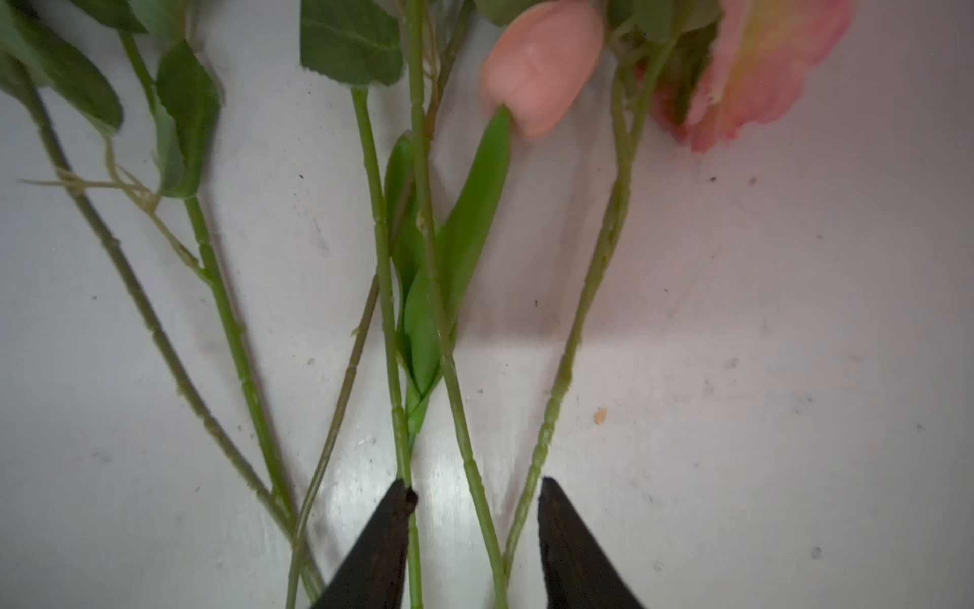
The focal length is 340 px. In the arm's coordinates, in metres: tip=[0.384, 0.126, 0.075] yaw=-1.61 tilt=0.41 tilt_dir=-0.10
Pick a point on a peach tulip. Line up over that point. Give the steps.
Peach tulip: at (539, 66)
Spot straight below the gripper: (469, 415)
Offset right in the image: about 0.022 m
Offset up in the image: about 0.124 m
Image right, in the arm's axes = (cos(yaw), sin(yaw)) = (cos(-1.61), sin(-1.61)) = (-0.039, -0.999)
Image up, in the arm's axes = (-sin(yaw), cos(yaw)) = (0.999, -0.039)
Move = offset right * image right + offset up * image up = 0.022 * (-0.039, -0.999) + 0.124 * (0.999, -0.039) = (0.123, -0.027) m
New position = tip + move = (0.384, 0.126) + (0.123, -0.027) = (0.507, 0.099) m
Length of the move = sqrt(0.123^2 + (-0.027)^2) = 0.126 m
Already lined up (within 0.02 m)? 0.126 >= 0.02, so no
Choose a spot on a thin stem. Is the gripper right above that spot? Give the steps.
Thin stem: at (448, 360)
Spot straight below the gripper: (469, 415)
Offset right in the image: about -0.010 m
Offset up in the image: about 0.026 m
Image right, in the arm's axes = (cos(yaw), sin(yaw)) = (cos(-1.61), sin(-1.61)) = (-0.039, -0.999)
Image up, in the arm's axes = (-sin(yaw), cos(yaw)) = (0.999, -0.039)
Move = offset right * image right + offset up * image up = -0.010 * (-0.039, -0.999) + 0.026 * (0.999, -0.039) = (0.026, 0.009) m
New position = tip + move = (0.384, 0.126) + (0.026, 0.009) = (0.410, 0.135) m
Length of the move = sqrt(0.026^2 + 0.009^2) = 0.028 m
Lined up (within 0.02 m)? 0.028 >= 0.02, so no
